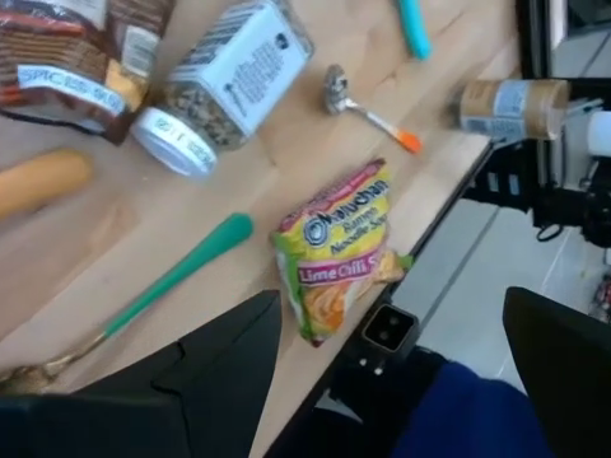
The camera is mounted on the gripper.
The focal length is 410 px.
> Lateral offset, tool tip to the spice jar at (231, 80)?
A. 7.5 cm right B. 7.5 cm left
B
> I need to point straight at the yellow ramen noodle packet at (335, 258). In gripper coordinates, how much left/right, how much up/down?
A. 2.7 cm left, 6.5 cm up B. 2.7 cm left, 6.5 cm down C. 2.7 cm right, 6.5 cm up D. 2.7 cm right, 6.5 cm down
B
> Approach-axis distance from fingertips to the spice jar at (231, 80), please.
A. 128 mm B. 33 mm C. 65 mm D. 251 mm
A
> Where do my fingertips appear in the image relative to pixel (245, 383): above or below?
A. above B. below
A
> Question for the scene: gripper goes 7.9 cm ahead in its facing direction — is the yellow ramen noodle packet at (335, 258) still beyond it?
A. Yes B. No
A
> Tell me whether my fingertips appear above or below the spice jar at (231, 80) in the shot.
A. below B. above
A
